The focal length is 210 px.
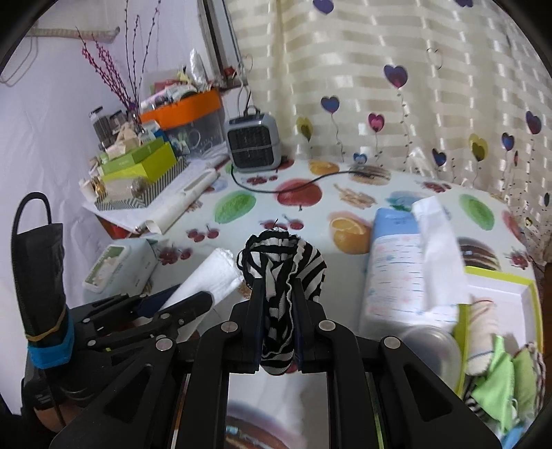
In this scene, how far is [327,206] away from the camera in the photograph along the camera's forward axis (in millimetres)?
349

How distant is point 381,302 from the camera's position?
5.84 inches

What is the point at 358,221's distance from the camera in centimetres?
30.9

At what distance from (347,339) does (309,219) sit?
269mm

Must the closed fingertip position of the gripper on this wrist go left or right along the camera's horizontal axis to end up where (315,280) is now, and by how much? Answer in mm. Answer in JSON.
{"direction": "right", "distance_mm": 25}

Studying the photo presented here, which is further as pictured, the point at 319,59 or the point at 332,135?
the point at 332,135

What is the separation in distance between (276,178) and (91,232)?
40.70 inches

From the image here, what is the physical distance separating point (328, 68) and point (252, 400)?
0.619 meters

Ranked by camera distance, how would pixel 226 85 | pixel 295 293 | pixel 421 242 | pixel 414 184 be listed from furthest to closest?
pixel 226 85 > pixel 414 184 > pixel 421 242 > pixel 295 293

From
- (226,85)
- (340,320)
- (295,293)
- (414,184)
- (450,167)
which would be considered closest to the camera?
(295,293)

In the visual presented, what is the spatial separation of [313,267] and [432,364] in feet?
0.421

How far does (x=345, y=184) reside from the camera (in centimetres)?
38.9

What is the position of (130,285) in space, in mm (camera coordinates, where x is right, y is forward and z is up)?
(-208, 248, -77)

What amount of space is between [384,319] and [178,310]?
15.6cm

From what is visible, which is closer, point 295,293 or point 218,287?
point 295,293

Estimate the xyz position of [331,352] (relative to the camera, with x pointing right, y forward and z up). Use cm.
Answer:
(2.1, 6.8, -4.5)

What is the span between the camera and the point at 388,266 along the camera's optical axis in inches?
6.60

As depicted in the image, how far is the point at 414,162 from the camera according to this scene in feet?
1.566

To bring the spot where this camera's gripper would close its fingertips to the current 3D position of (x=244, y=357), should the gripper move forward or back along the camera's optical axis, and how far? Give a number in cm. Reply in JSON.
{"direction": "back", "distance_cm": 6.2}

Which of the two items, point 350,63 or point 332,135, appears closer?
point 350,63

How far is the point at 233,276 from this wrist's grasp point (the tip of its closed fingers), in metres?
0.055

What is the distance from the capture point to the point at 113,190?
0.465 meters

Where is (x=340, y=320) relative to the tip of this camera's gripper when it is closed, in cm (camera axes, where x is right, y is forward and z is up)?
(6.9, 7.6, -5.8)

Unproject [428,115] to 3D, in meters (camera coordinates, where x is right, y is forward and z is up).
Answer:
(0.381, 0.362, 0.288)

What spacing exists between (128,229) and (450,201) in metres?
0.721

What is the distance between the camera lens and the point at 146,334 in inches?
4.07

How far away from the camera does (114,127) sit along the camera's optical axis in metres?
0.731
